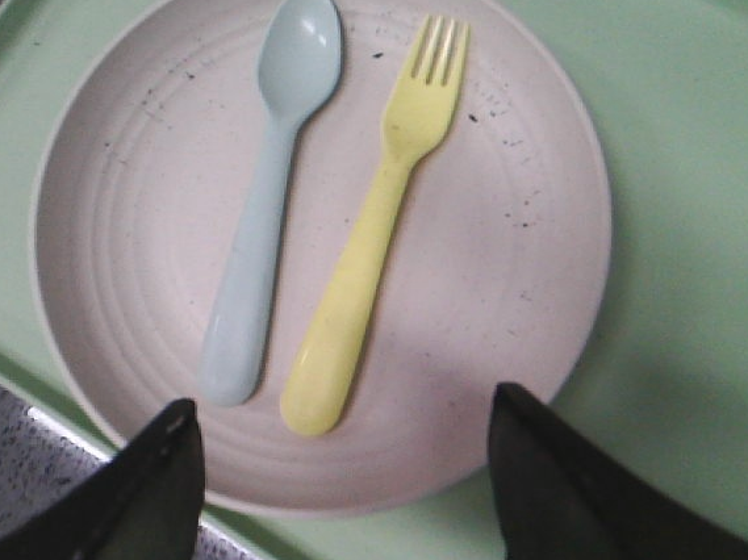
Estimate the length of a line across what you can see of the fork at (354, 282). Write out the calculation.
Actual span: about 16.5 cm
Edge pixels: (298, 433), (454, 20)
Apparent span = sqrt((454 - 298)^2 + (433 - 20)^2) = 441 px
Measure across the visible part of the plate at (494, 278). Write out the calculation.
Actual span: about 19.4 cm
Edge pixels: (34, 239), (609, 239)
Apparent span = 609 - 34 = 575 px
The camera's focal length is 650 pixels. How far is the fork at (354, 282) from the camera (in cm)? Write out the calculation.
Distance = focal length * actual span / apparent span = 650 * 16.5 / 441 = 24.3 cm
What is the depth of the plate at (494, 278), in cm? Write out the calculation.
Distance = focal length * actual span / apparent span = 650 * 19.4 / 575 = 21.9 cm
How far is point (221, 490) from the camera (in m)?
0.205
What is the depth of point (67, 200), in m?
0.234
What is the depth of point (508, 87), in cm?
24.5
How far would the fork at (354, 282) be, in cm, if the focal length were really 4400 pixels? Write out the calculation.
Distance = focal length * actual span / apparent span = 4400 * 16.5 / 441 = 164.6 cm
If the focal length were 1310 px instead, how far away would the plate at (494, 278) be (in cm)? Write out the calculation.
Distance = focal length * actual span / apparent span = 1310 * 19.4 / 575 = 44.2 cm
